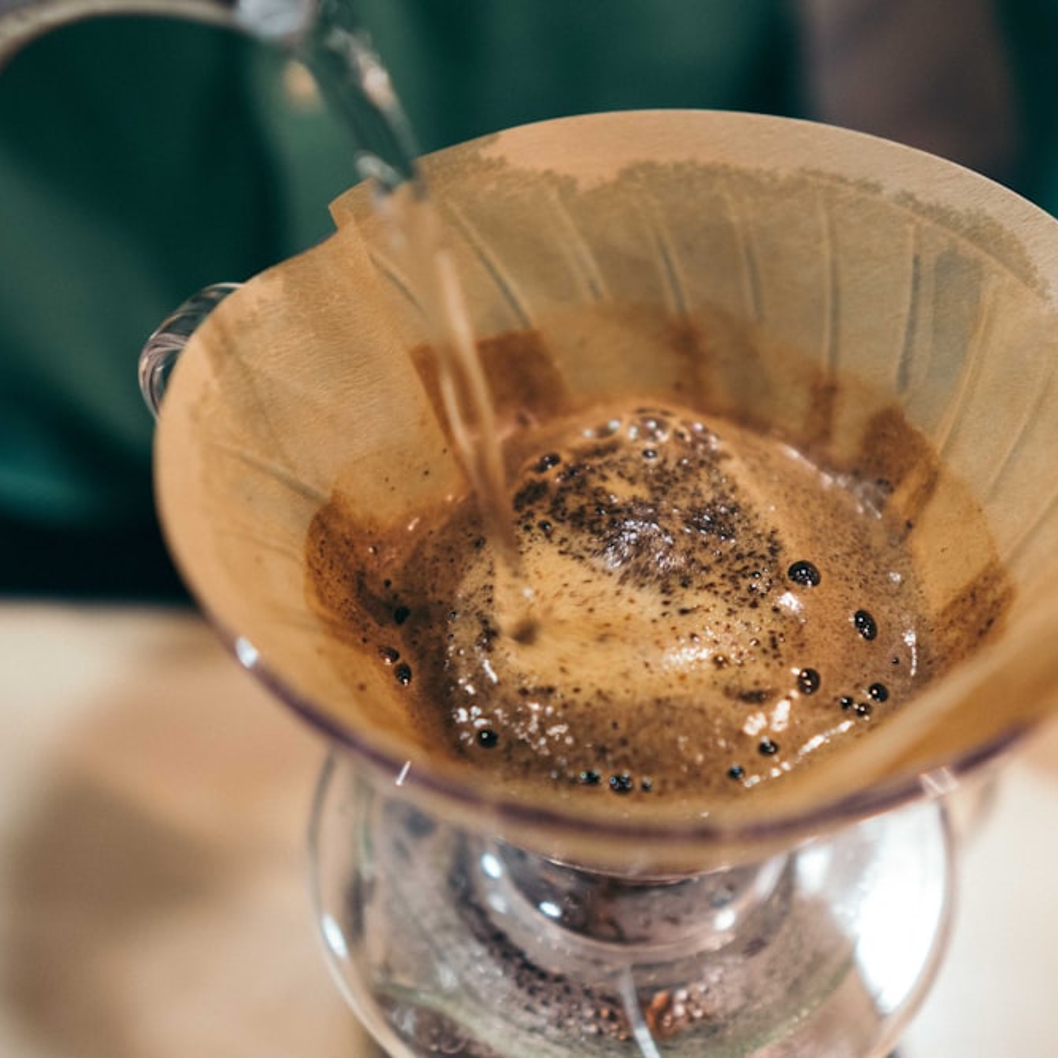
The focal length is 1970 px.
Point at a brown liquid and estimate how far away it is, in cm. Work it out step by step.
Location: (641, 609)
Opposite edges: (327, 609), (922, 609)
Span in pixels = 922 - 327 = 595 px
Physical span ≈ 7.3 cm
Depth = focal length * physical span / span in pixels = 1970 * 7.3 / 595 = 24.2 cm
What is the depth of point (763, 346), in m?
0.25
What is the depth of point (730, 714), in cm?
23.4
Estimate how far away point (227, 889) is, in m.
0.29
